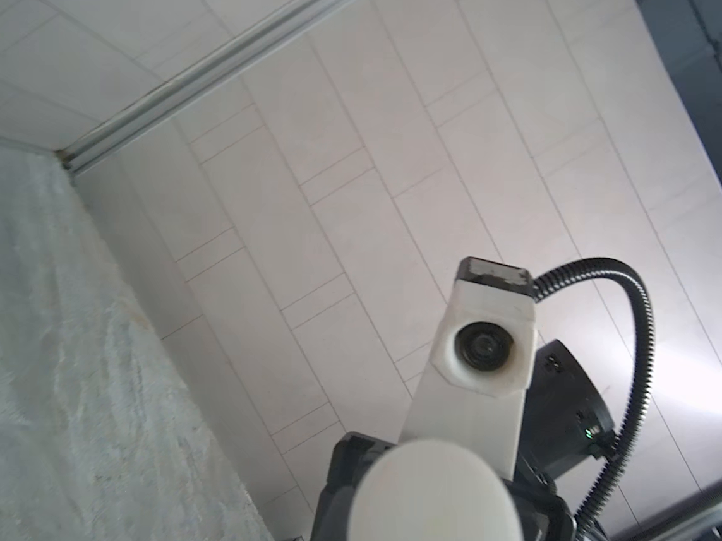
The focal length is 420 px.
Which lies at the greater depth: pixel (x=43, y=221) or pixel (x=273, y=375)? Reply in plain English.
Pixel (x=273, y=375) is more distant.
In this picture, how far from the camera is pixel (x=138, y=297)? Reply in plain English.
Its depth is about 79.0 cm.
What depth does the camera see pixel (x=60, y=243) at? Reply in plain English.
Looks like 63.2 cm.
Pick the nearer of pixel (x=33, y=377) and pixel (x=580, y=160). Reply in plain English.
Pixel (x=33, y=377) is closer to the camera.
